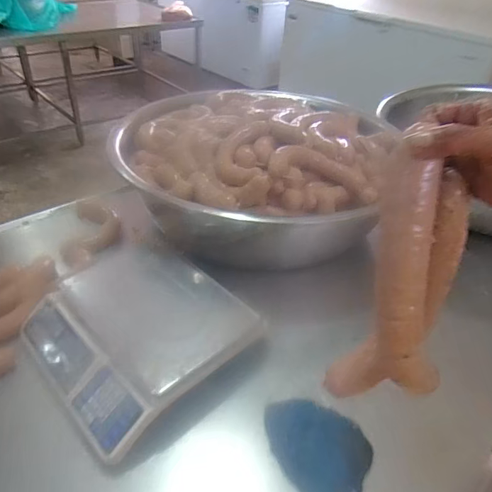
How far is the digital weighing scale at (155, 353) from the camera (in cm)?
73.8
